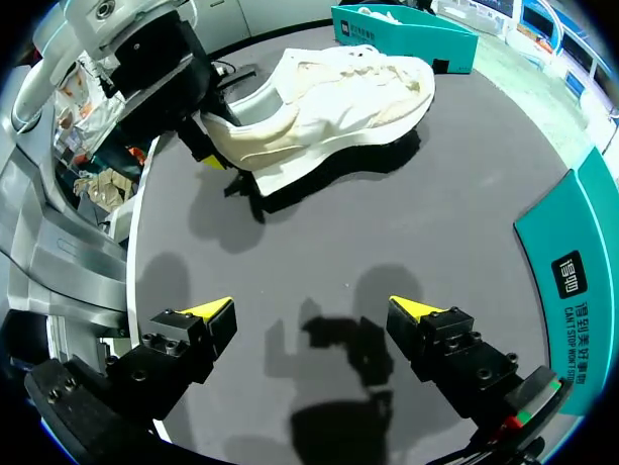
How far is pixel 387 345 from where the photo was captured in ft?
0.639

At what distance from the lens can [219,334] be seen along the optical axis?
0.268ft

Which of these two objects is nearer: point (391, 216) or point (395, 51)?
point (391, 216)

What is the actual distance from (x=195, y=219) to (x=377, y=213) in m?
0.269

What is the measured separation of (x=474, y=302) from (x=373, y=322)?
0.128m

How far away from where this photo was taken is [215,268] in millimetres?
266

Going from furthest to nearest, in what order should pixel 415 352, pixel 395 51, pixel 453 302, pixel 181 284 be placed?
1. pixel 395 51
2. pixel 181 284
3. pixel 453 302
4. pixel 415 352

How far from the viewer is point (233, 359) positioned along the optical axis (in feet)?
0.707

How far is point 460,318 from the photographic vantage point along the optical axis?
2.66 inches

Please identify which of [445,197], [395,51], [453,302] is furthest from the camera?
[395,51]

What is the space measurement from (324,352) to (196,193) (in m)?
0.311

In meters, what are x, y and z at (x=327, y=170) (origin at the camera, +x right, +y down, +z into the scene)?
(0.025, -0.087, 0.292)

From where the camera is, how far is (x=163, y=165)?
39.3cm

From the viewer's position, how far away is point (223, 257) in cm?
27.0

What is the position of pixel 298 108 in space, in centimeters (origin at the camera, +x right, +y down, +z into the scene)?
(-1.2, -12.6, 19.3)

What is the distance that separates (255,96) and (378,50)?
14.46 inches

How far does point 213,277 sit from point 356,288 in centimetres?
18.3

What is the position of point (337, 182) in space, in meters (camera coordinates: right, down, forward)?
(0.038, -0.067, 0.281)

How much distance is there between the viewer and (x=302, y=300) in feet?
0.759

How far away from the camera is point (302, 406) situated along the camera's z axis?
0.181 m

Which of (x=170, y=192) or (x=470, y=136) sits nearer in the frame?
(x=470, y=136)

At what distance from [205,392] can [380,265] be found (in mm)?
282

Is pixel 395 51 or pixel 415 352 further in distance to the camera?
pixel 395 51
